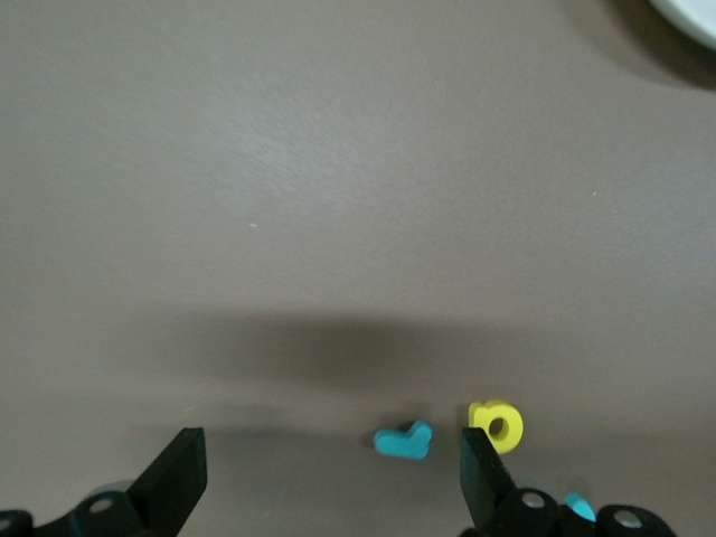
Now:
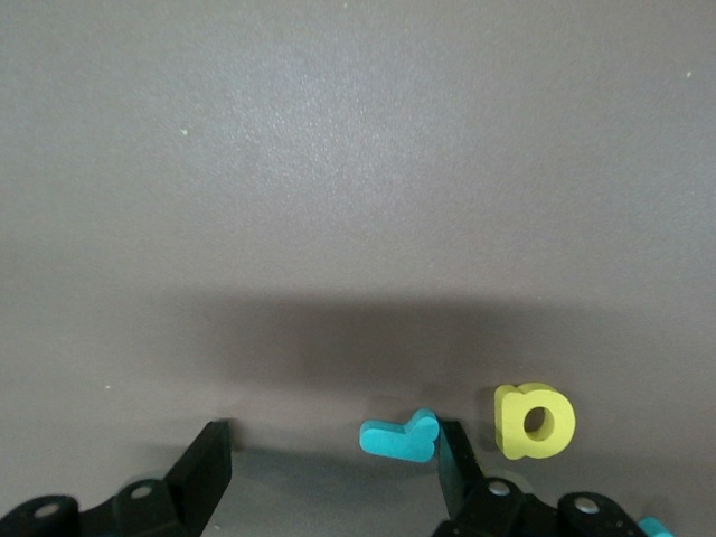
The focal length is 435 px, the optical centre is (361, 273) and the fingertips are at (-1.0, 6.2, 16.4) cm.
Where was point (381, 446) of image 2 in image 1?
[390, 448]
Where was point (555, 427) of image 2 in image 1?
[509, 431]
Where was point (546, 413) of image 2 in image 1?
[503, 422]
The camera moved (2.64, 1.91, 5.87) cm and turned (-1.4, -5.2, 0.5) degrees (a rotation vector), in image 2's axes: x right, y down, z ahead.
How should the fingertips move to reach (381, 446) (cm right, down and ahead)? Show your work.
Match in image 1: (390, 448)
Lens distortion: small
Corrected for the turn = (390, 448) rotated by (1.4, 5.2, -0.5) degrees = (431, 437)
Parallax in x = 431 - 381 = 50 px
Pixels from centre = 431 - 361 = 70 px
Depth = (focal length · move right - pixels from centre · move ahead) / parallax = (435 · 2.64 - 70 · 5.87) / 50 = (1148.4 - 410.9) / 50 = 737.5 / 50 = 14.8 cm
Right of the camera = (x - centre x) · depth / focal length = (381 - 361) · 14.8 / 435 = 0.7 cm
Down from the camera = (y - centre y) · depth / focal length = (446 - 273) · 14.8 / 435 = 5.9 cm
Offset = (right, down, depth) - fingertips = (0.7, 5.9, 14.8) - (-1.0, 6.2, 16.4) = (1.7, -0.3, -1.6) cm
Is that point where the fingertips would close? yes
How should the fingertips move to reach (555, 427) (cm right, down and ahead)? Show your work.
Match in image 1: (509, 431)
Lens distortion: small
Corrected for the turn = (509, 431) rotated by (1.4, 5.2, -0.5) degrees = (554, 423)
Parallax in y = 423 - 427 = -4 px, too small to triangulate
Depth by eye ≈ 14.4 cm
Right of the camera = (x - centre x) · depth / focal length = (555 - 361) · 14.4 / 435 = 6.4 cm
Down from the camera = (y - centre y) · depth / focal length = (427 - 273) · 14.4 / 435 = 5.1 cm
Offset = (right, down, depth) - fingertips = (6.4, 5.1, 14.4) - (-1.0, 6.2, 16.4) = (7.4, -1.1, -2.0) cm
Is that point where the fingertips would close? no
